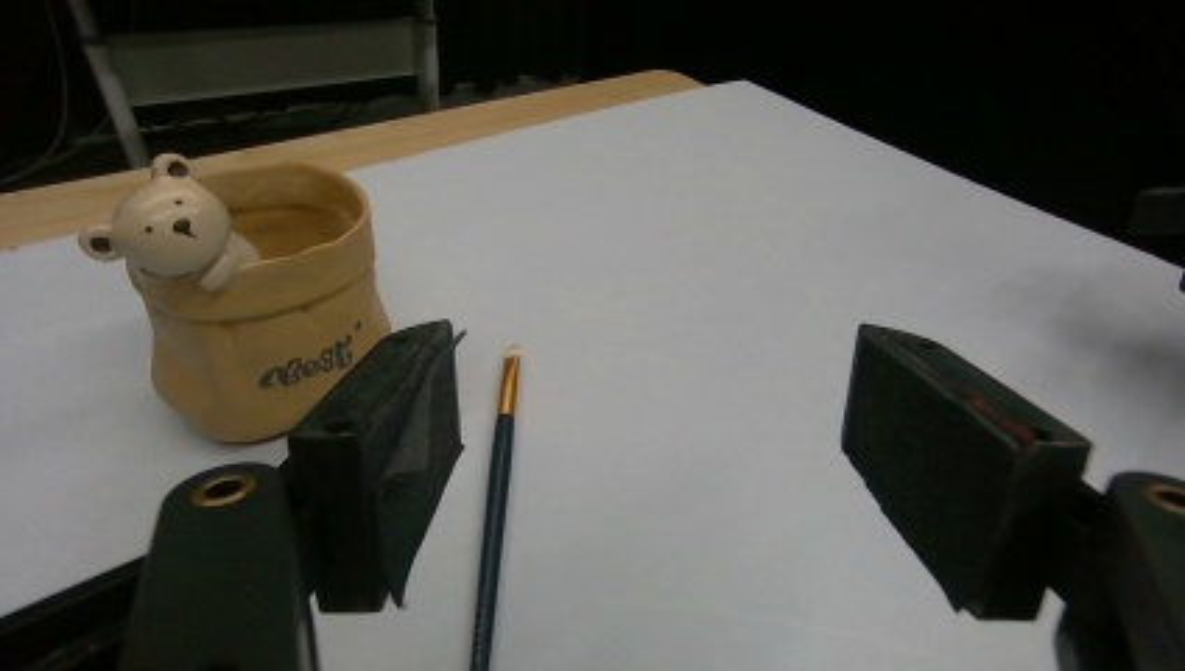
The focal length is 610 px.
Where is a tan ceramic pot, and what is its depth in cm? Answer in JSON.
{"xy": [261, 342], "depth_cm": 19.9}
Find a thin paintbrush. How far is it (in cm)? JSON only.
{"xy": [504, 429], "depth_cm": 23.8}
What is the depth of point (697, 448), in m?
0.25
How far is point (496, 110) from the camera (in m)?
0.54
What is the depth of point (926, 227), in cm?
43.5
